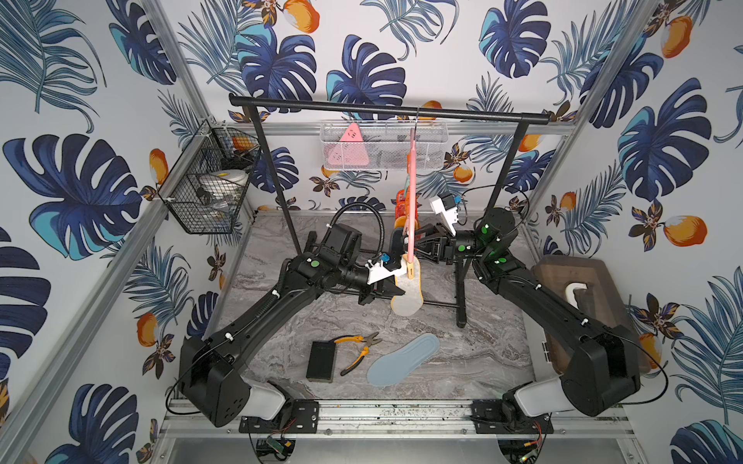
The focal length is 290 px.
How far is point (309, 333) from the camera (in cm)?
91.1
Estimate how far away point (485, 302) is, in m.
0.977
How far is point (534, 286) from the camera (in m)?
0.542
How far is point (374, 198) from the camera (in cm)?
121.9
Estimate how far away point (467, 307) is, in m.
0.966
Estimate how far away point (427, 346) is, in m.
0.881
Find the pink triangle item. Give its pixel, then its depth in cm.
(350, 151), 88.9 cm
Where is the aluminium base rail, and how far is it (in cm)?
(375, 419), 77.1 cm
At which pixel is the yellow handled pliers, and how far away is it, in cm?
(370, 340), 88.4 cm
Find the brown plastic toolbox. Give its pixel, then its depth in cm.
(589, 285), 81.9 cm
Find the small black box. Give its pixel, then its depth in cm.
(321, 358), 82.6 cm
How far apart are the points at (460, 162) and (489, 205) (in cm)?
42.6
